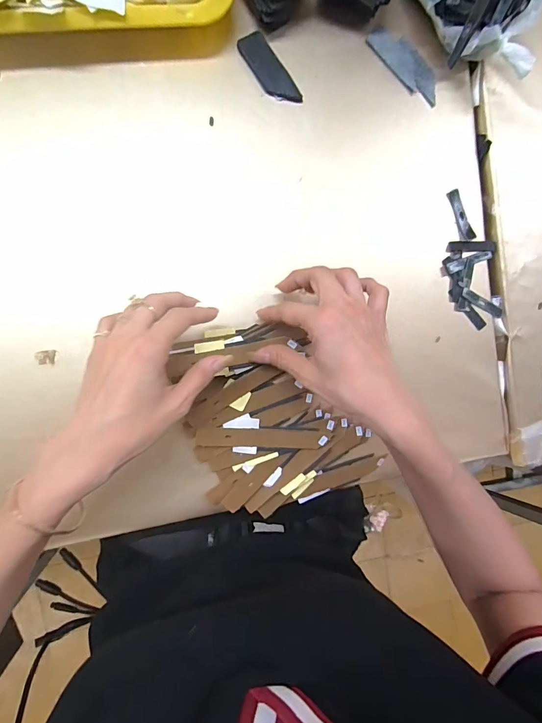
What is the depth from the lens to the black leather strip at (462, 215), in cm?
38.3
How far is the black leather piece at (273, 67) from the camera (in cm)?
34.2
